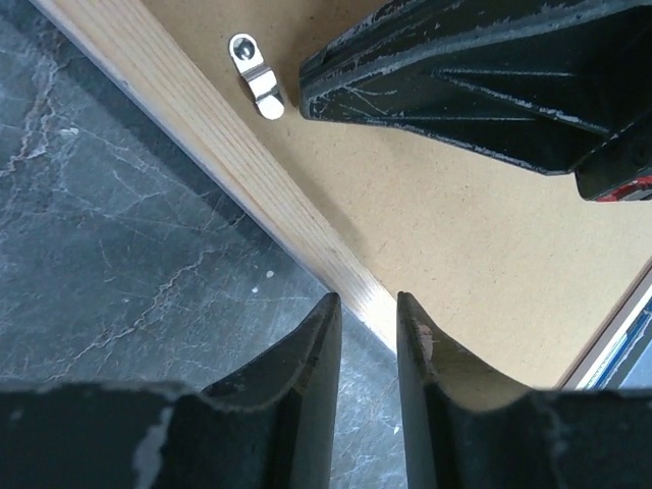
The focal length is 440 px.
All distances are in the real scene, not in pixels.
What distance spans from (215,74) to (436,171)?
3.51 inches

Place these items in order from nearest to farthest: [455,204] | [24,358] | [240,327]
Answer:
[24,358], [240,327], [455,204]

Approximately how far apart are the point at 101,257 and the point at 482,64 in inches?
4.39

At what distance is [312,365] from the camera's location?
86 mm

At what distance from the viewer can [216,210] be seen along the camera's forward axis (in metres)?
0.139

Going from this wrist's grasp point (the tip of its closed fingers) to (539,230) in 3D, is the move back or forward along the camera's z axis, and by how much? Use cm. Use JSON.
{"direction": "forward", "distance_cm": 7.2}

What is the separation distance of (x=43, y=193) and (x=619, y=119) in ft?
0.466

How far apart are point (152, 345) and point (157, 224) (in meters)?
0.040

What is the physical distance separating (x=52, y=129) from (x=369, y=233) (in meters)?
0.098

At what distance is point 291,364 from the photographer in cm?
8.7

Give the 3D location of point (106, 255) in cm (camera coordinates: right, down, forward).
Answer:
(-6.0, 0.3, 12.8)

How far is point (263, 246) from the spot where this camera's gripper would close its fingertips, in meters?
0.040

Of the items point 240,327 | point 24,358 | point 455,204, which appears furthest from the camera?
point 455,204

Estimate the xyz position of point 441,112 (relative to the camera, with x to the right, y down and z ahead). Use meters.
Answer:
(0.032, -0.036, 0.119)

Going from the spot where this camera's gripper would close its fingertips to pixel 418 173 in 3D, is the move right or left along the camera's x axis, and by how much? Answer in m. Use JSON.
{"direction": "right", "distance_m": 0.021}

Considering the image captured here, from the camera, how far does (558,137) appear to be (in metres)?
0.119

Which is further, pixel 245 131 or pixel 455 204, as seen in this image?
pixel 455 204

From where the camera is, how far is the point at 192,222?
137mm

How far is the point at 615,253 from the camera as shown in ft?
0.924

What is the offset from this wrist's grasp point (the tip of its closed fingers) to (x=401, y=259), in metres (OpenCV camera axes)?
(0.017, -0.013, 0.027)

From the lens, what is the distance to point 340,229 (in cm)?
15.5

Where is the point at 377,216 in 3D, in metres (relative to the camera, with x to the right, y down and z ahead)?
(0.019, -0.010, 0.161)

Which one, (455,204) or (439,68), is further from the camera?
(455,204)

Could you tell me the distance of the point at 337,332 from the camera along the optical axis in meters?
0.117

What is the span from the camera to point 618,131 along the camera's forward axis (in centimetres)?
9.9

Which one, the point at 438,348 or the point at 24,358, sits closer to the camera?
the point at 438,348

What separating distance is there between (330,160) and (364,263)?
44mm
